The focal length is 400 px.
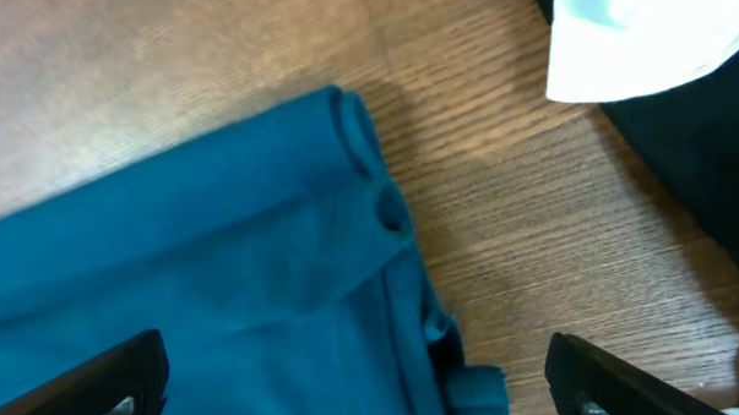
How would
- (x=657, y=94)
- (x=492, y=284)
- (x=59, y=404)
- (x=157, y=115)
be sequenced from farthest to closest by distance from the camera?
(x=157, y=115)
(x=492, y=284)
(x=657, y=94)
(x=59, y=404)

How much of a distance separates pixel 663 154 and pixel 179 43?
172mm

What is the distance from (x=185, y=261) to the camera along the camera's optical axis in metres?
0.158

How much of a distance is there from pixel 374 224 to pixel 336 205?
1.6cm

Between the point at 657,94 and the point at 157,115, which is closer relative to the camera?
the point at 657,94

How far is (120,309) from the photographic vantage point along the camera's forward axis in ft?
0.553

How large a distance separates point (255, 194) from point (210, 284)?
41mm

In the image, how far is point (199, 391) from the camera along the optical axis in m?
0.167

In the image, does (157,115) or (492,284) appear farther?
(157,115)

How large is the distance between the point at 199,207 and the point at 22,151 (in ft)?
0.324

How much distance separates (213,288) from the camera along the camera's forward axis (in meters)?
0.154

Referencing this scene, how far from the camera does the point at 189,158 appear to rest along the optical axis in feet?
0.490

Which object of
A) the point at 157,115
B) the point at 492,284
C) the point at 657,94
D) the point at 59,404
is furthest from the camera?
the point at 157,115

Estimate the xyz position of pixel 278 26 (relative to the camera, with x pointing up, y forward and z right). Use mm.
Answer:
(66, 144, -33)

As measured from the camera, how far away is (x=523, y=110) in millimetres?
129

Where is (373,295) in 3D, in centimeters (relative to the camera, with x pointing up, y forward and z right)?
(-3.1, 14.1, 0.1)

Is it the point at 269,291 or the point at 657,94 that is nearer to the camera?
the point at 657,94

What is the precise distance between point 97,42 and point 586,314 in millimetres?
215

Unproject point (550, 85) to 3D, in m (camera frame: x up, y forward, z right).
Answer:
(0.035, 0.113, 0.052)

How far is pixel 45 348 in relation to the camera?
0.186 meters

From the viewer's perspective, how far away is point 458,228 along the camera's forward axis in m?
0.139

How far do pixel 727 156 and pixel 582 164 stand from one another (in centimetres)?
3.5

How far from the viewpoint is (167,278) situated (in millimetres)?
160
